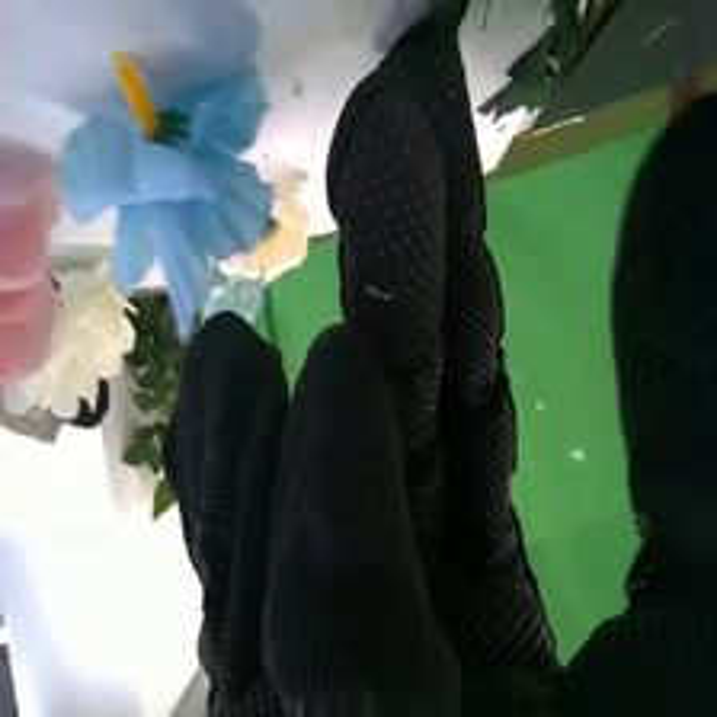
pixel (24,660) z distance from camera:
261.7 centimeters.
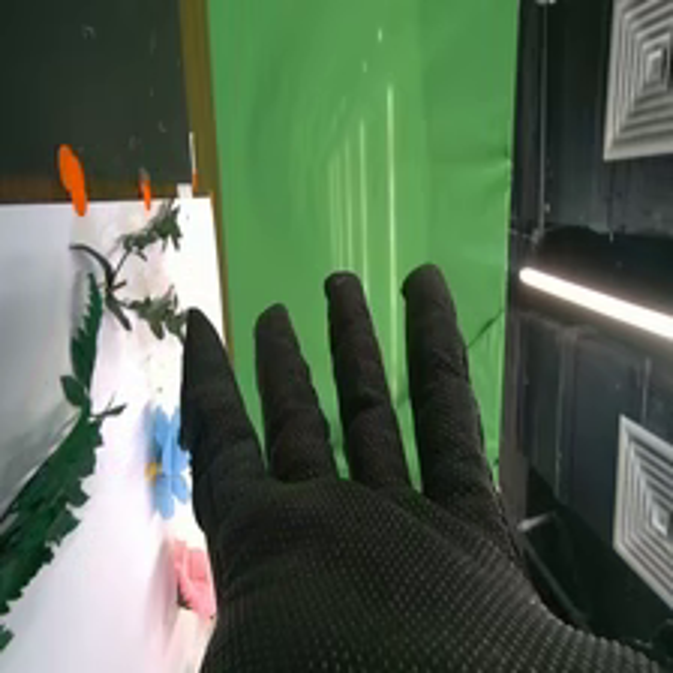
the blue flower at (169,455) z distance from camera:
28.5 centimeters.
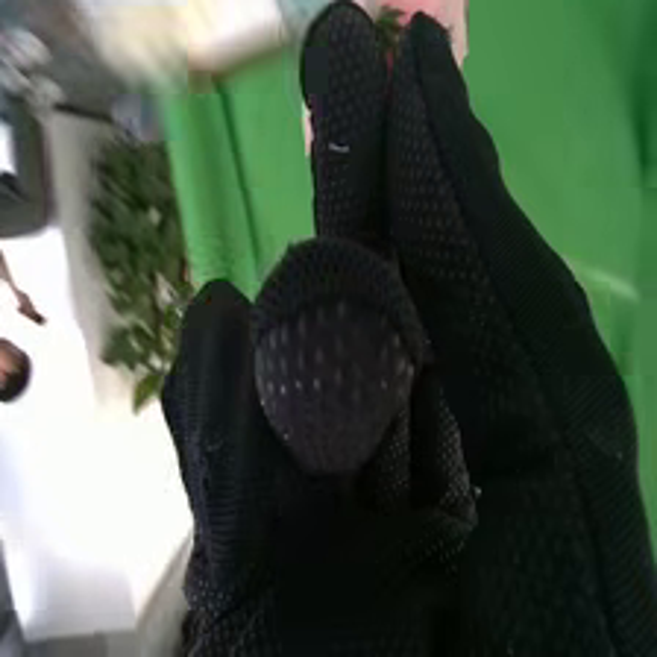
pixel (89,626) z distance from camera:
265.3 centimeters.
